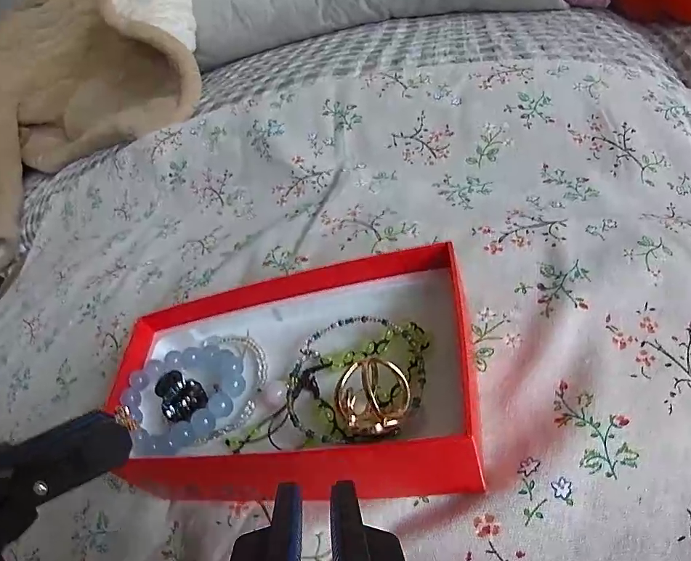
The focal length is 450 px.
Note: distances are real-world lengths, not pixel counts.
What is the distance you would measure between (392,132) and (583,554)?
1.144 feet

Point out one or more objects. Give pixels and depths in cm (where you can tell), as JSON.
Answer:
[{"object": "gold ornament", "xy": [373, 404], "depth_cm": 15.8}, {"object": "red box", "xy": [315, 469], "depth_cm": 15.6}, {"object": "floral bedspread", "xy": [642, 234], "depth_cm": 23.0}, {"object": "small gold charm", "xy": [126, 419]}]

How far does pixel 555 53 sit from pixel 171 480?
47.7 centimetres

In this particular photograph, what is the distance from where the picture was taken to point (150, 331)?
0.243 m

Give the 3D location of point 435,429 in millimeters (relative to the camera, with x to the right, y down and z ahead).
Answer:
(33, 52, 150)

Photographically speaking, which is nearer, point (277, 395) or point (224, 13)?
point (277, 395)

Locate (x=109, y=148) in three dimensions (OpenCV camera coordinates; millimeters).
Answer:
(-356, -225, 613)

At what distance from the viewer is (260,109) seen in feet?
1.482

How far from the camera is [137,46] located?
686 millimetres

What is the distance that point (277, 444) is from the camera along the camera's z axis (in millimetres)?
174

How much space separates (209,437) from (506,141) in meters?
0.310

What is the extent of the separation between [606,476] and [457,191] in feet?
0.747

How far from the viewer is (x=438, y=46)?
1.499ft

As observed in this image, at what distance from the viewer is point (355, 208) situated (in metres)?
0.340

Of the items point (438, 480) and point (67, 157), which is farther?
point (67, 157)

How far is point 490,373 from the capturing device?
0.677ft

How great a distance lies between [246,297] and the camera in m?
0.225

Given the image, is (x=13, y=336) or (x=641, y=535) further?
(x=13, y=336)
